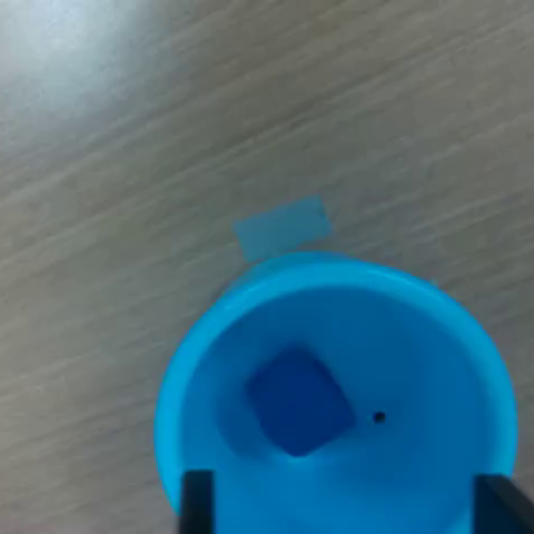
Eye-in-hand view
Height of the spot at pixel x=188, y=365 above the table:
0.072 meters
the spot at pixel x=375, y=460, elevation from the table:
0.020 meters
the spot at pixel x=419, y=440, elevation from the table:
0.030 meters
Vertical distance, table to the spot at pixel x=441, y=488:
0.057 meters
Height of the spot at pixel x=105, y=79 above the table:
0.000 meters
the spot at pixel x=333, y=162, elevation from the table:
0.000 meters
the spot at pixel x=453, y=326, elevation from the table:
0.071 meters
